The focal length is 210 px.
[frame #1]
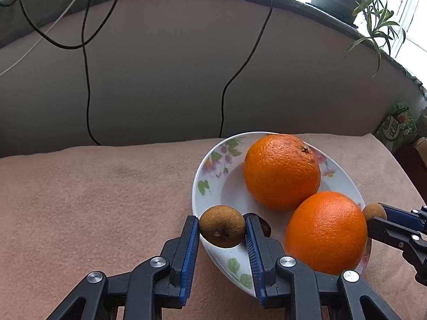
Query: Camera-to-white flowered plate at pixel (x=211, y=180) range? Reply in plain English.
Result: About 176 mm.
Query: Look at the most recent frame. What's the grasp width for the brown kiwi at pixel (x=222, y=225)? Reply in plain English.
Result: Maybe 26 mm.
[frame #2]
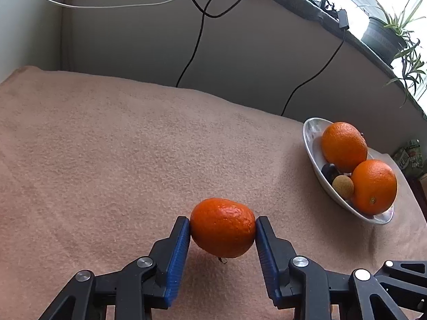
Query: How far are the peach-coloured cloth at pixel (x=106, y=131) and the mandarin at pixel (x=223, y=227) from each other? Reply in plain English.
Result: Looks like 139 mm.
